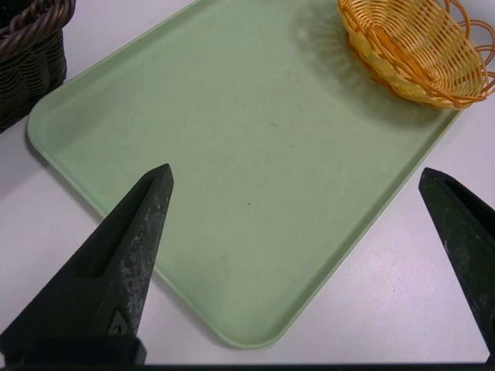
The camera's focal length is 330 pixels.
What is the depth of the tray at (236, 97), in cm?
29.9
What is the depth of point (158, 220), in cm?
10.7
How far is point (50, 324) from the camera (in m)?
0.063
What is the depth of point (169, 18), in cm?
32.0
